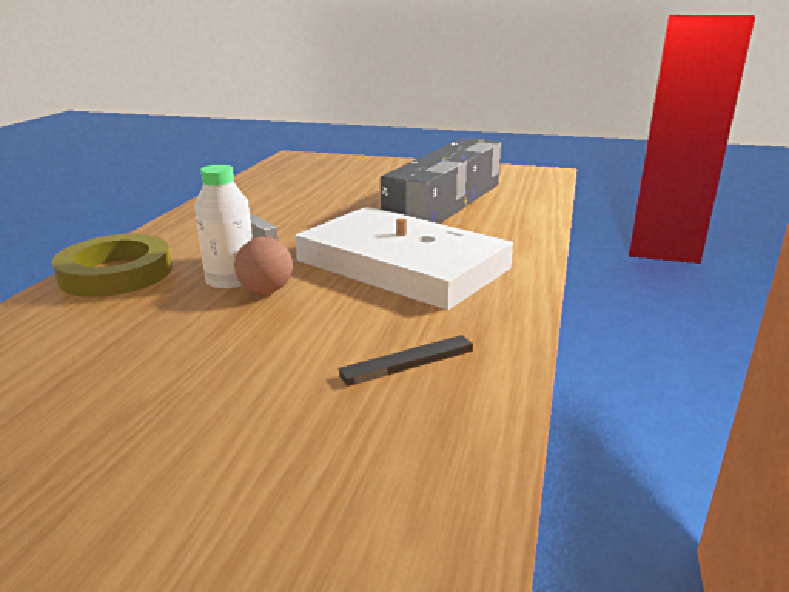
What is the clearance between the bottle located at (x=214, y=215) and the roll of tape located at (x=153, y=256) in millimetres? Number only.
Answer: 44
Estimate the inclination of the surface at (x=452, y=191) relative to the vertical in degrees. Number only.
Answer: 0
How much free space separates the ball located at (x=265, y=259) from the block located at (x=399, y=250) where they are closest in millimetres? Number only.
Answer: 48
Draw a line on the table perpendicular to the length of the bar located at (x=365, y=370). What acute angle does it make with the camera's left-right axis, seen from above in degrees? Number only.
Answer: 63
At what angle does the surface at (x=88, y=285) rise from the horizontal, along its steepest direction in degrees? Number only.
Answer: 90
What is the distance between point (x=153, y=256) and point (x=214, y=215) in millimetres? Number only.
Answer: 100
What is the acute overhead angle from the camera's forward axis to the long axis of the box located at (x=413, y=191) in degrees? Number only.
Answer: 30
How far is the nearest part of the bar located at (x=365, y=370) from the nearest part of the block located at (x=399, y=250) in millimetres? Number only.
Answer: 61
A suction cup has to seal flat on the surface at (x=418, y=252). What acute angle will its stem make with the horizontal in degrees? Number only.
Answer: 90
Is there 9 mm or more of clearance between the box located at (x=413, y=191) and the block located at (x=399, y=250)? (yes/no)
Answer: Yes.
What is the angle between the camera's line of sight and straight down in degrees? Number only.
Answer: 64
